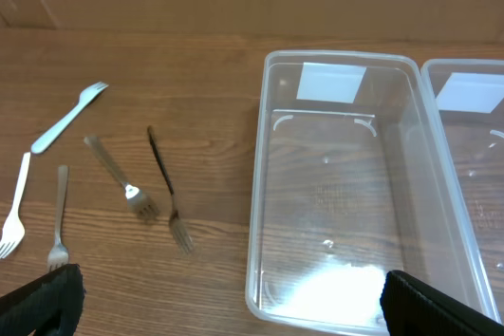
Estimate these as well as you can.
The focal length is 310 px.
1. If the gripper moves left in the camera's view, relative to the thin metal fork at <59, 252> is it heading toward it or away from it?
toward it
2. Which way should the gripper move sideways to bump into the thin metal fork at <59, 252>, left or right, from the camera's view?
left
